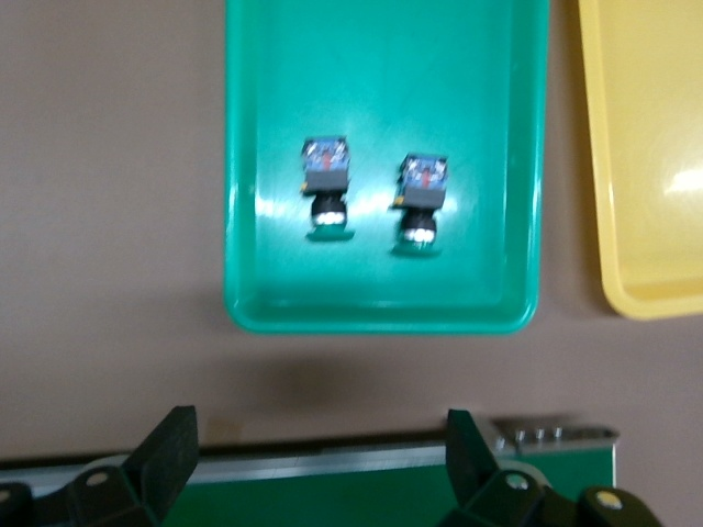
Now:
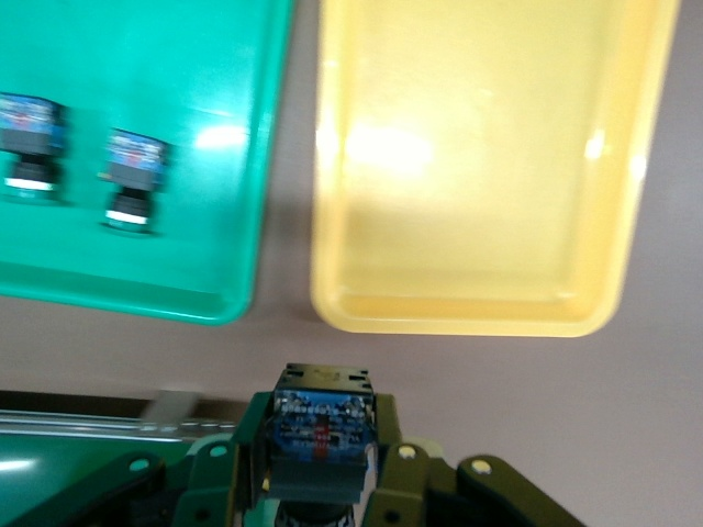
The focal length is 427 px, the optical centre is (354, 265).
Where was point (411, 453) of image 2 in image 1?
on the gripper
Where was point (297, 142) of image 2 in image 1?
[551, 146]
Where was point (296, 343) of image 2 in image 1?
[573, 344]
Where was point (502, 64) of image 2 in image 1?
out of view
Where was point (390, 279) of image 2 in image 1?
[655, 264]
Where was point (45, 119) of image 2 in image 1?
[344, 157]
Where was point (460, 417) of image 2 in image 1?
out of view
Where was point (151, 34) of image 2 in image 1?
[412, 73]
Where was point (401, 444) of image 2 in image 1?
on the gripper
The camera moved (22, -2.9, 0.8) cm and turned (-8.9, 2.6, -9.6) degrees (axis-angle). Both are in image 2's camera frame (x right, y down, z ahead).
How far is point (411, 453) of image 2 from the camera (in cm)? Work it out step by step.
Same point in image 1: it moves with the camera, so can't triangulate
Estimated depth ≈ 11.5 cm
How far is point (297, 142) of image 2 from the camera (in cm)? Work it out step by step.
Same point in image 1: (551, 146)
Lens distortion: small
Corrected for the turn = (551, 146) rotated by (8.9, -2.6, 9.6) degrees = (560, 109)
Parallax in x = 560 - 297 = 263 px
Pixels from centre = 560 - 354 = 206 px
Depth = (focal length * move right - pixels from centre * move ahead) / parallax = (427 * 22 - 206 * 0.8) / 263 = (9394 - 164.8) / 263 = 9229.2 / 263 = 35.1 cm
